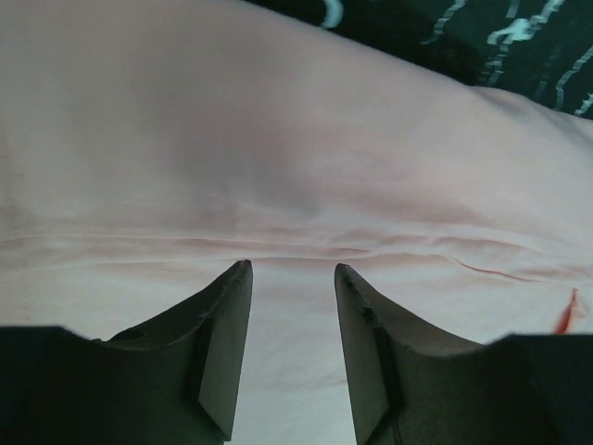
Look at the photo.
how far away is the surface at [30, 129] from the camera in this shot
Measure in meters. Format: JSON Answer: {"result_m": 0.125}
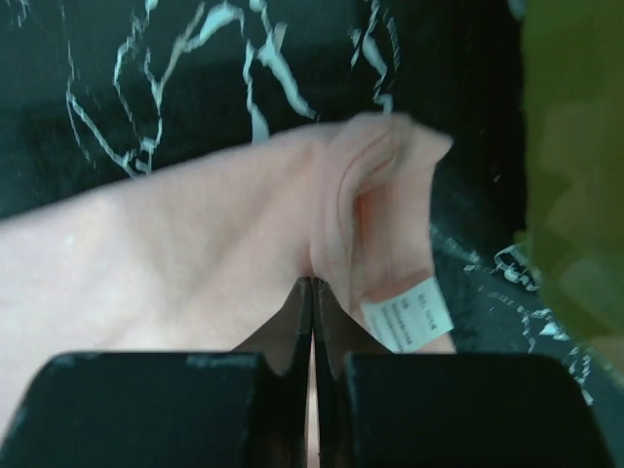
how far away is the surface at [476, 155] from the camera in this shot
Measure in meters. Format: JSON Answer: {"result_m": 0.144}
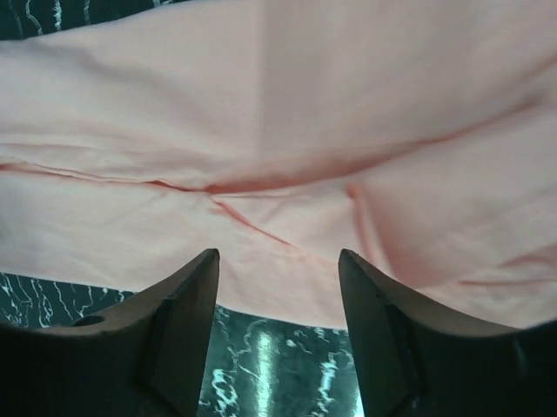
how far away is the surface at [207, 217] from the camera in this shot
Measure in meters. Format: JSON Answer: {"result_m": 0.258}
